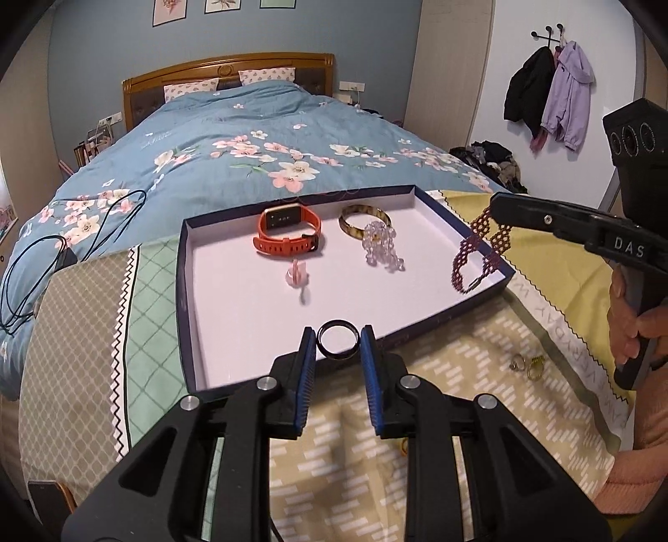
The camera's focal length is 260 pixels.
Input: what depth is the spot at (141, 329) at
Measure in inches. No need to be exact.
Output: 7in
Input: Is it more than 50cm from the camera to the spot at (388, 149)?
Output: yes
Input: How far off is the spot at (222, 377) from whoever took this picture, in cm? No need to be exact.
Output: 15cm
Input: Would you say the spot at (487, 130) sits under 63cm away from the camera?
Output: no
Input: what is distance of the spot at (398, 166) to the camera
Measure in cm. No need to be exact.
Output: 71cm
